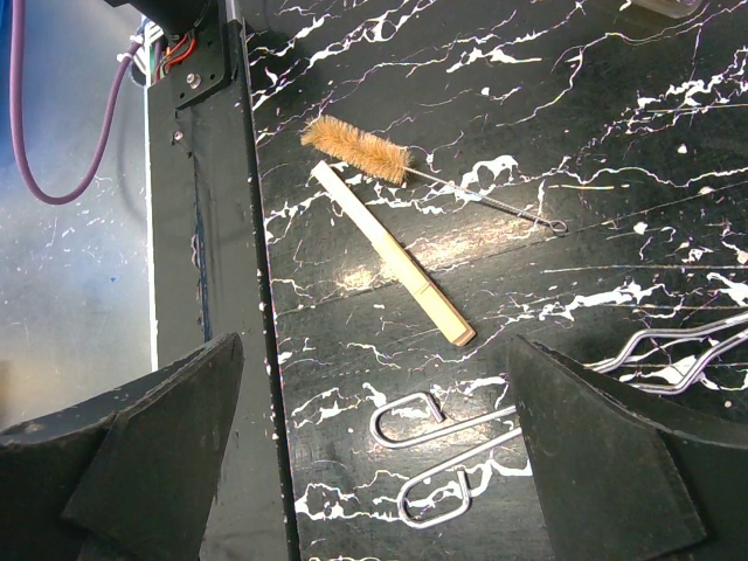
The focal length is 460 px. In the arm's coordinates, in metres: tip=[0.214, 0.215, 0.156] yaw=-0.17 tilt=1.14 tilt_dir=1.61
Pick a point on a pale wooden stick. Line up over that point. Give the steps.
Pale wooden stick: pixel (458, 332)
Going straight down, the gripper lands at: (478, 365)
Gap right in the picture ~ -0.006 m
Gap up in the picture ~ 0.019 m
Picture right, in the arm's axes = (cos(yaw), sin(yaw)) = (cos(-0.17), sin(-0.17)) = (0.986, -0.169)
Picture up, in the arm's axes = (-sin(yaw), cos(yaw)) = (0.169, 0.986)
Move = gap right * picture right + gap up * picture up = -0.006 * (0.986, -0.169) + 0.019 * (0.169, 0.986) = (-0.003, 0.020) m
Goal = tip + move = (0.214, 0.215) + (-0.003, 0.020) = (0.211, 0.235) m
Length of the move = sqrt((-0.003)**2 + 0.020**2) = 0.02022 m
Lined up before moving (within 0.02 m)? 0.02022 >= 0.02, so no
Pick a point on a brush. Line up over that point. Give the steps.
Brush: pixel (380, 158)
Going straight down, the gripper lands at: (478, 365)
Gap right in the picture ~ -0.054 m
Gap up in the picture ~ 0.141 m
Picture right, in the arm's axes = (cos(yaw), sin(yaw)) = (cos(-0.17), sin(-0.17)) = (0.986, -0.169)
Picture up, in the arm's axes = (-sin(yaw), cos(yaw)) = (0.169, 0.986)
Move = gap right * picture right + gap up * picture up = -0.054 * (0.986, -0.169) + 0.141 * (0.169, 0.986) = (-0.029, 0.148) m
Goal = tip + move = (0.214, 0.215) + (-0.029, 0.148) = (0.185, 0.363) m
Length of the move = sqrt((-0.029)**2 + 0.148**2) = 0.151 m
Lined up before moving (within 0.02 m)? 0.151 >= 0.02, so no
